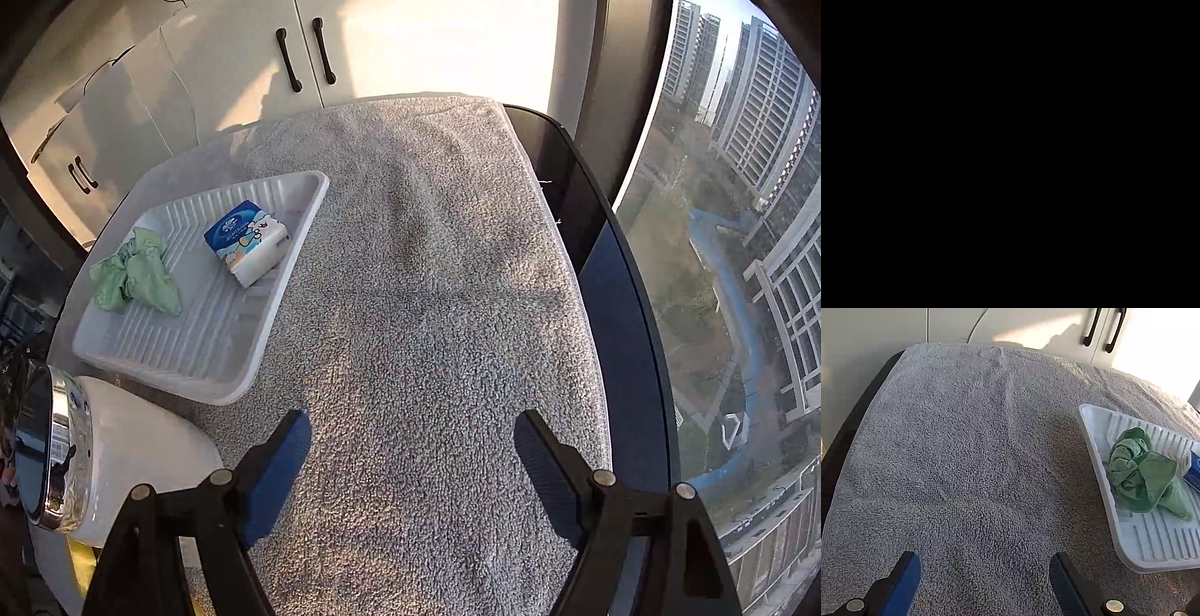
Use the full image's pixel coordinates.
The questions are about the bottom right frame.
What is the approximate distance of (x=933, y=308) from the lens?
1.375 feet

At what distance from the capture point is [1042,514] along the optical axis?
0.635 ft

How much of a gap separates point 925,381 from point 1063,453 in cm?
20.1

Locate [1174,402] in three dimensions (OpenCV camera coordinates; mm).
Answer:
(388, -152, 472)

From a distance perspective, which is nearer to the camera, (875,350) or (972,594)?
(972,594)

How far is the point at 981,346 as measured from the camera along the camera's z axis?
42.0 cm

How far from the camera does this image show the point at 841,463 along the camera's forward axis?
192 mm

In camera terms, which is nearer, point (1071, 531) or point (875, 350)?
point (1071, 531)

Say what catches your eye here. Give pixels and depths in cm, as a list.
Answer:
- grey towel (969, 462): 21.8 cm
- white ribbed tray (1184, 553): 19.2 cm
- crumpled green cloth (1142, 475): 19.7 cm

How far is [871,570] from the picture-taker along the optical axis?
134 mm

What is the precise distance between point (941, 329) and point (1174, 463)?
1.605 feet

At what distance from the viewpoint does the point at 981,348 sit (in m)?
0.415

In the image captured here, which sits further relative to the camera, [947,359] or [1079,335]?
[1079,335]

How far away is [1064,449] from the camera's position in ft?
0.842

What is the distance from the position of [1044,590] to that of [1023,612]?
2.1cm

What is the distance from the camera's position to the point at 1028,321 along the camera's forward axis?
1.520ft

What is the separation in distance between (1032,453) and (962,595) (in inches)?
5.79

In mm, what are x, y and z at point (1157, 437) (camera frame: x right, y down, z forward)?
(201, -39, 293)
